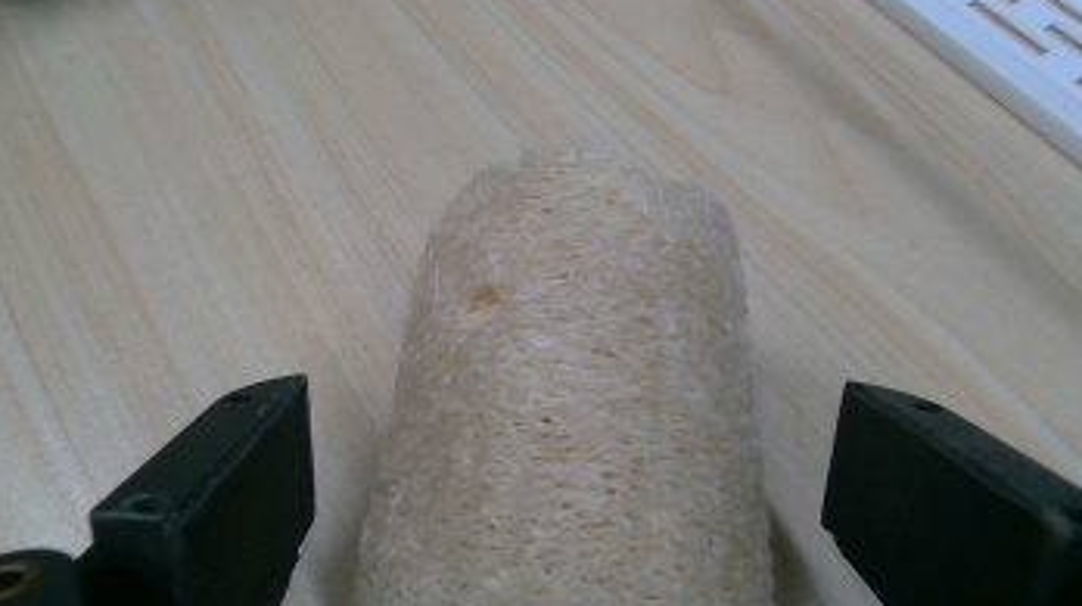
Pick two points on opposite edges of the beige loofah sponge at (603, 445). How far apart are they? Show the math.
Physical span ≈ 4.3 cm
Opposite edges: (387, 445), (757, 445)
Apparent span = 757 - 387 = 370 px
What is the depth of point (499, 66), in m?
0.156
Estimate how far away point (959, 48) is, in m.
0.157
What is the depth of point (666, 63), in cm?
15.8
